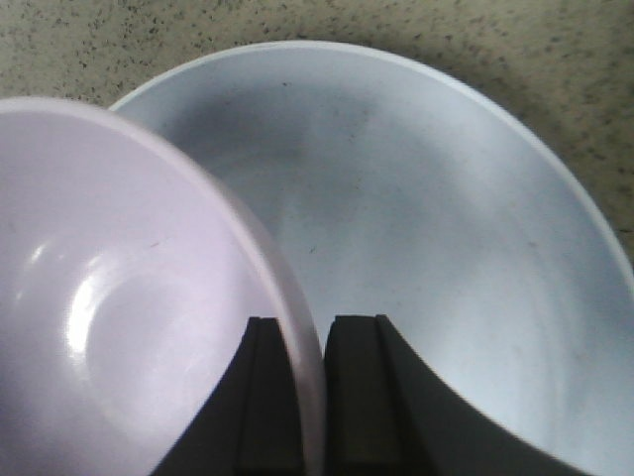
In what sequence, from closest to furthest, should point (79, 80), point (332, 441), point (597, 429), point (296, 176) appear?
point (332, 441) < point (597, 429) < point (296, 176) < point (79, 80)

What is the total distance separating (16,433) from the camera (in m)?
0.15

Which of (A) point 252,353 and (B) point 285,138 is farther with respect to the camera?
(B) point 285,138

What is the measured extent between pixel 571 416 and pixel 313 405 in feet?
0.31

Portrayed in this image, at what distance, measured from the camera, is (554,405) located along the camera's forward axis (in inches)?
5.63

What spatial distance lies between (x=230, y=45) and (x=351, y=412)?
0.16 m

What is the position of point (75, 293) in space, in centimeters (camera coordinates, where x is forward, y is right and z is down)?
(15.3, -7.4, 2.2)

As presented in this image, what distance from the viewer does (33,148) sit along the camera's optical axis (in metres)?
0.12

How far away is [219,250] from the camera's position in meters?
0.14

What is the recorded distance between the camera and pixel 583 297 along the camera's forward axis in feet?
0.46

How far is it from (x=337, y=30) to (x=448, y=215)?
0.08 metres

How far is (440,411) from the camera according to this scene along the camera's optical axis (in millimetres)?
76

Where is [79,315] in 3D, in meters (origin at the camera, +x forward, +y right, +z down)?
(0.154, -0.074, 0.029)

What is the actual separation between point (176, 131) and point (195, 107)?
1.2cm

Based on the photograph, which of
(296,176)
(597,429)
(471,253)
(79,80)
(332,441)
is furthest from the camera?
(79,80)

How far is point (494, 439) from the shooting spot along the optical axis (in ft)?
0.22

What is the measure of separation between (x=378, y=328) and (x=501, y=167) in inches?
2.82

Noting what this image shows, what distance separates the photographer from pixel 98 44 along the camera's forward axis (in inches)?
8.81

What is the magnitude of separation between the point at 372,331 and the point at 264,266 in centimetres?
2.9

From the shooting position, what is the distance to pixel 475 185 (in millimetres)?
154

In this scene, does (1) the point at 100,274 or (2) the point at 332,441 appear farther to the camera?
(1) the point at 100,274

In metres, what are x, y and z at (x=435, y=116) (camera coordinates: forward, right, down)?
(0.153, 0.037, -0.033)

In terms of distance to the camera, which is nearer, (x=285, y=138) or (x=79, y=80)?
(x=285, y=138)
